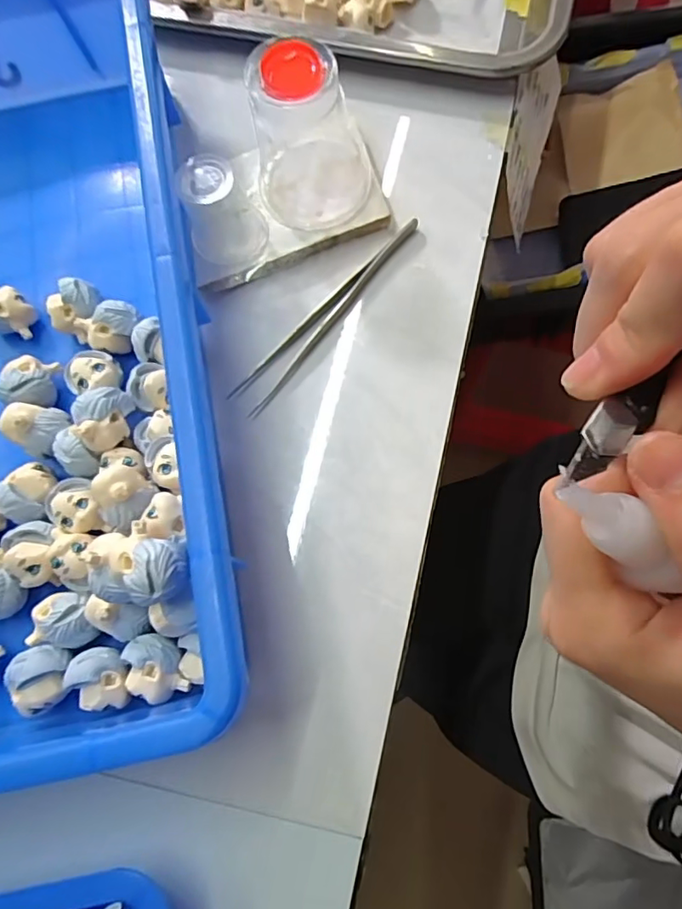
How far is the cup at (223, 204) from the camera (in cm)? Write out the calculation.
Opposite edges: (207, 154), (239, 268)
Physical size across the line of sight ~ 5.8 cm
Size in the image = sqrt((239 - 207)**2 + (268 - 154)**2) = 118 px
Focal length ~ 520 px
Distance = focal length * physical size / size in the image = 520 * 5.8 / 118 = 25.6 cm
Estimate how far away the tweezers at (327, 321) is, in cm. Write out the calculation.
Opposite edges: (237, 395), (415, 218)
Physical size across the line of sight ~ 12.9 cm
Size in the image = sqrt((415 - 237)**2 + (395 - 218)**2) = 251 px
Distance = focal length * physical size / size in the image = 520 * 12.9 / 251 = 26.7 cm
